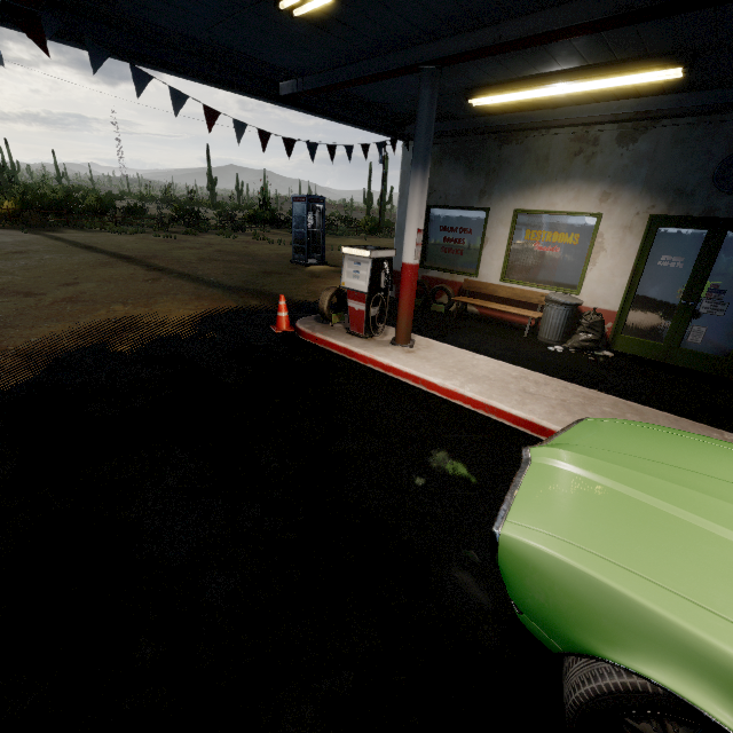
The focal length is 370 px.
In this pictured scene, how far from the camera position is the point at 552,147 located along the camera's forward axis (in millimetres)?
7273

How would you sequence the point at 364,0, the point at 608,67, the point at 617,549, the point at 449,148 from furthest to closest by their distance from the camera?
1. the point at 449,148
2. the point at 608,67
3. the point at 364,0
4. the point at 617,549

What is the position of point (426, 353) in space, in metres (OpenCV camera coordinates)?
(0.99, -0.22, 6.05)

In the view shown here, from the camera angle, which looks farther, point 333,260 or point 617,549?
point 333,260

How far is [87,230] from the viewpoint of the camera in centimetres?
2075

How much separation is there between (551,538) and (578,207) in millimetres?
7497

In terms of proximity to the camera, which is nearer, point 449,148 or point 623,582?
point 623,582

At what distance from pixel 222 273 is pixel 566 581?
12.9 metres

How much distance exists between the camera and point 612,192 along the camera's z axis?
682 centimetres

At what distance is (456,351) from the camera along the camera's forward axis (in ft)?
20.5

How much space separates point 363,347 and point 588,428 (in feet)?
12.5

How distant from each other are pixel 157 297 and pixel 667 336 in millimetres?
11110

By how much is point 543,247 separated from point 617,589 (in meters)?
7.77

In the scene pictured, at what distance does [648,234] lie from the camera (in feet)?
21.9

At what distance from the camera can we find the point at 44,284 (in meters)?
9.40

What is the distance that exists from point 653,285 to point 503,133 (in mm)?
4345

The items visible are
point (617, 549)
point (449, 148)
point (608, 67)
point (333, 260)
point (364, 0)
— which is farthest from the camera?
point (333, 260)

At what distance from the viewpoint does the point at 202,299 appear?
362 inches

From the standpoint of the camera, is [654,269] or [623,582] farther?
[654,269]

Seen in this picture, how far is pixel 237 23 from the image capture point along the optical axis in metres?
4.46

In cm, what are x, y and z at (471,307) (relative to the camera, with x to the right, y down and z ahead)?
(266, -150, 931)

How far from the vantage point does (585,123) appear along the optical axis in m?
6.65

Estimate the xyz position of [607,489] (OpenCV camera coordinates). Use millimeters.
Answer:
(1362, 695, 2070)
